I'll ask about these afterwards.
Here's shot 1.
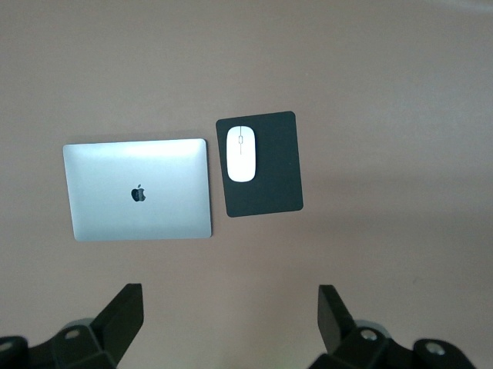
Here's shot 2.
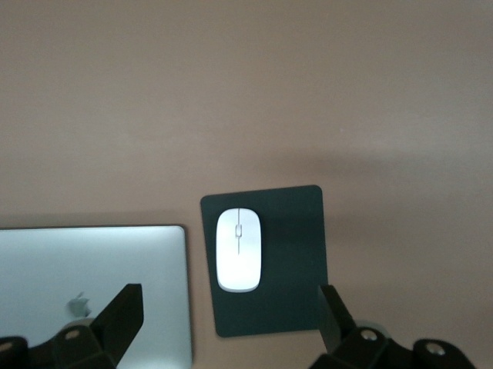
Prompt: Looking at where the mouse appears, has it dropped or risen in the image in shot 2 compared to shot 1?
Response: dropped

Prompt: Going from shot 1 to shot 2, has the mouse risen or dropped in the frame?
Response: dropped

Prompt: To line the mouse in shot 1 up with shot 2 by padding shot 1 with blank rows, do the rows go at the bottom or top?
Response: top

